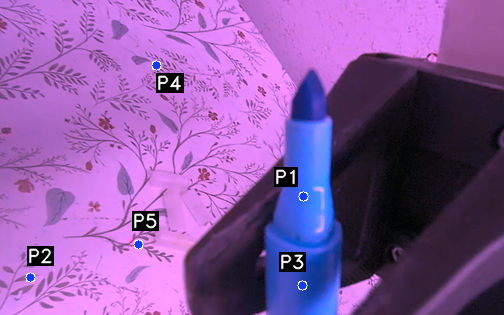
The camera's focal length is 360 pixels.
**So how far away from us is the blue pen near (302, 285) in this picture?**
As far as I can tell, the blue pen near (302, 285) is 6.5 cm from the camera.

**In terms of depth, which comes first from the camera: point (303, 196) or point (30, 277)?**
In this photo, of point (303, 196) and point (30, 277), the one closer to the camera is point (303, 196).

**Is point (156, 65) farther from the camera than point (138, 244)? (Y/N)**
Y

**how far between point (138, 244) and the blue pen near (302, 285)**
The distance of point (138, 244) from the blue pen near (302, 285) is about 28.1 cm.

